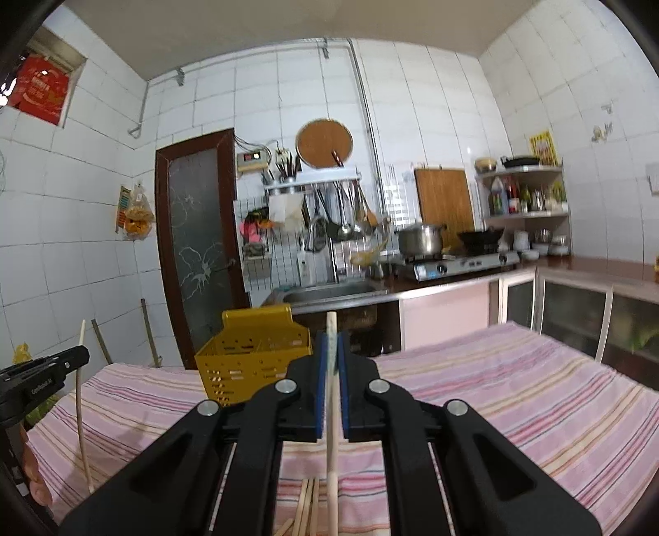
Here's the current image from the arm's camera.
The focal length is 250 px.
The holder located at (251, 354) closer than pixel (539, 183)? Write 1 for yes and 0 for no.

1

